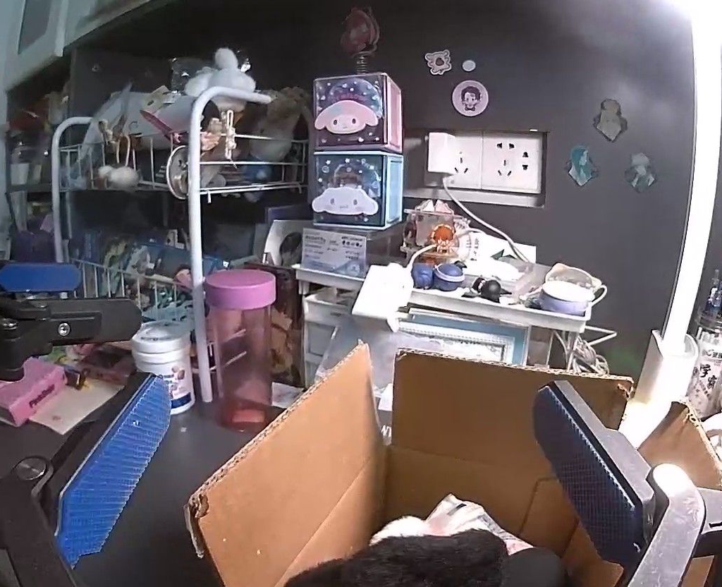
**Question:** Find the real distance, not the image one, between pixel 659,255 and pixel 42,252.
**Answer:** That's roughly 1004 millimetres.

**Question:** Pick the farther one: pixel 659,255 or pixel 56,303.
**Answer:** It's pixel 659,255.

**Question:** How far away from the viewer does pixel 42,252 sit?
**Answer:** Around 662 millimetres.

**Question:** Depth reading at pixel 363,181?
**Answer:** Approximately 471 millimetres.

